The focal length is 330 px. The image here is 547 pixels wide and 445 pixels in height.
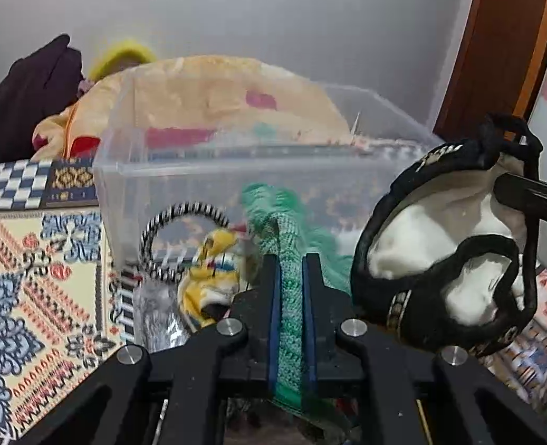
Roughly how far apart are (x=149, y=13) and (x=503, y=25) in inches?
83.49

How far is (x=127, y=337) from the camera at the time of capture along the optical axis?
0.512 feet

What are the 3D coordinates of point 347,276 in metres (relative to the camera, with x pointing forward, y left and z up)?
(0.143, -0.033, -0.025)

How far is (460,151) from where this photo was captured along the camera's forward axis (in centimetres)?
13.7

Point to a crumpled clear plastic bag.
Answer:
[156,312]

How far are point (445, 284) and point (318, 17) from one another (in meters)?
1.754

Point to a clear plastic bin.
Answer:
(240,179)

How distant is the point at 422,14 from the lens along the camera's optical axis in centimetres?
163.5

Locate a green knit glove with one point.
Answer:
(288, 225)

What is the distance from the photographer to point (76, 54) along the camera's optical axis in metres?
0.729

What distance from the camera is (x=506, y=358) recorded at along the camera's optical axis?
6.53 inches

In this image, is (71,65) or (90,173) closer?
(90,173)

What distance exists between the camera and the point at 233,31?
1.383 metres

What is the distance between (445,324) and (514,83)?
7.055 ft

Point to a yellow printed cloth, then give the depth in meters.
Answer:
[207, 279], 0.137 meters

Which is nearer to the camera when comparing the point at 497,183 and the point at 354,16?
the point at 497,183

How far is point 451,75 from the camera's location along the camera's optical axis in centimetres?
197.3

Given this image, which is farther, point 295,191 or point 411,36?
point 411,36

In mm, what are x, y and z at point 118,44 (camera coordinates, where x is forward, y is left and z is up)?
(1215, 738, 796)

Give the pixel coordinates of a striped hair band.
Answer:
(183, 230)

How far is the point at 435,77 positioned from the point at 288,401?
2.527 meters

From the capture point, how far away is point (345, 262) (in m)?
0.148
